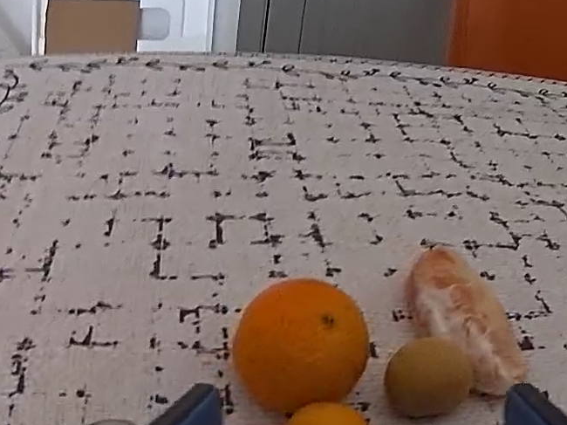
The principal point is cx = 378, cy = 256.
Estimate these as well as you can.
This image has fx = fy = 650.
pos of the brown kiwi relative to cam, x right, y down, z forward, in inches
[0.7, 1.6, 7.8]
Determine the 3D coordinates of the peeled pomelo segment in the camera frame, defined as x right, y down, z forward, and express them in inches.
[1.3, 1.0, 8.6]
